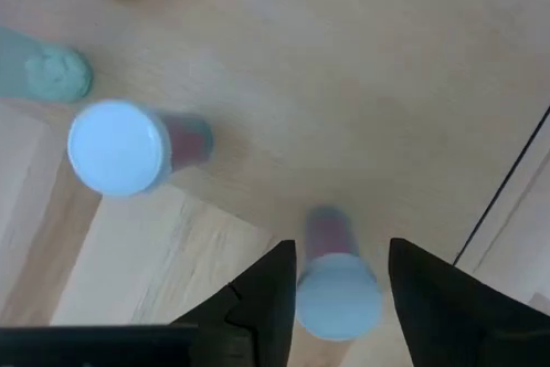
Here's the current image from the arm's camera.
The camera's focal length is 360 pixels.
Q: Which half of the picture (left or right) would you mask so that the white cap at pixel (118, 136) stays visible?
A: right
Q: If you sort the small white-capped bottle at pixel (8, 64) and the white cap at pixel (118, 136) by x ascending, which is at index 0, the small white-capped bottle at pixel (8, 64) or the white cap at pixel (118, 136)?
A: the small white-capped bottle
